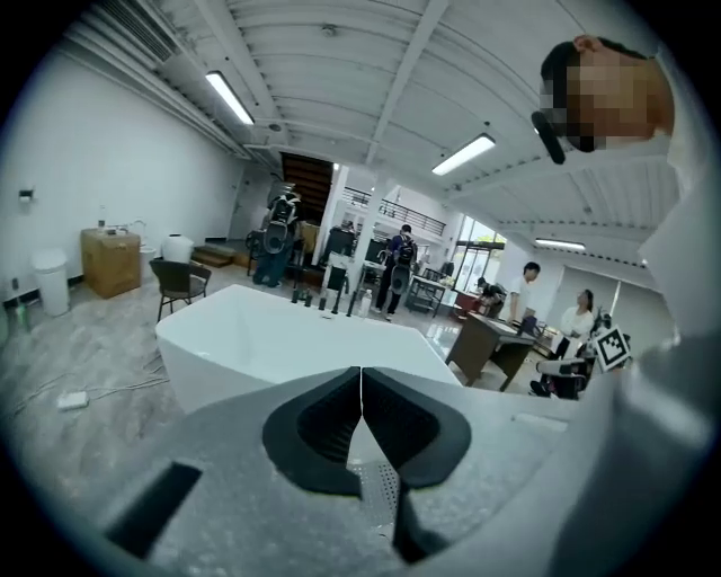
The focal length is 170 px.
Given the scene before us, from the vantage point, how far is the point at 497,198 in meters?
2.573

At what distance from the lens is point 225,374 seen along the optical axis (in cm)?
46.4

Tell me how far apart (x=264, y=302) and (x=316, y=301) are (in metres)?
1.648

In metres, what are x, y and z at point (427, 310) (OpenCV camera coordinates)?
(1.571, 0.613, 3.810)

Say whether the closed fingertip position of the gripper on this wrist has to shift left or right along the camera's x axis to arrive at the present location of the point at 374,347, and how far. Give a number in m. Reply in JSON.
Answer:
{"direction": "right", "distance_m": 0.078}

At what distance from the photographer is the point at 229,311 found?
88.8 cm

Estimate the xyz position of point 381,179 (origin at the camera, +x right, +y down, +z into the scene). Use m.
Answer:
(0.409, -2.064, 3.026)

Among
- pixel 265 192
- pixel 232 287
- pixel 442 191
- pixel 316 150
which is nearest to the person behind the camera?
pixel 232 287

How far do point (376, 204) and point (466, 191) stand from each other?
1722 millimetres

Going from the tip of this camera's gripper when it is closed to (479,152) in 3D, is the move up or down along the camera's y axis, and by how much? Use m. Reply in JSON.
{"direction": "up", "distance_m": 1.535}

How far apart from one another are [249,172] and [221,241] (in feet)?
6.530

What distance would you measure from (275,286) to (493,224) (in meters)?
5.088

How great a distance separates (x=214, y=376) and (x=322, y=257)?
3.397 metres

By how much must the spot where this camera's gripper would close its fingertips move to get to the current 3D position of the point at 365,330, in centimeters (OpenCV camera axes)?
(2.6, 26.5, 103.0)

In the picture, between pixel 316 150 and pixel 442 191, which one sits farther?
pixel 442 191

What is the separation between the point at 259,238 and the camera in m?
2.843

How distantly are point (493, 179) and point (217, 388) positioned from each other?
11.629ft

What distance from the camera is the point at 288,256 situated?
2.649m

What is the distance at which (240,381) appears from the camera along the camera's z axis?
1.564 feet

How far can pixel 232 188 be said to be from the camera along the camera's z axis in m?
3.310

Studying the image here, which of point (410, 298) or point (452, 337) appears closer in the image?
point (452, 337)

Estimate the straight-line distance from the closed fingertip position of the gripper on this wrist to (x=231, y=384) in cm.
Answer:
65.5

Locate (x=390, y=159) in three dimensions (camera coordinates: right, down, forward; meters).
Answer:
(0.565, -2.374, 2.776)

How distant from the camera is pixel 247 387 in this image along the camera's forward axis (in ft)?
1.583

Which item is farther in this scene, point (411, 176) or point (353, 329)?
point (411, 176)

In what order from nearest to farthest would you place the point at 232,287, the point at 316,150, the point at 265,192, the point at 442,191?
the point at 232,287, the point at 316,150, the point at 442,191, the point at 265,192

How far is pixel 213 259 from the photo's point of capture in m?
2.742
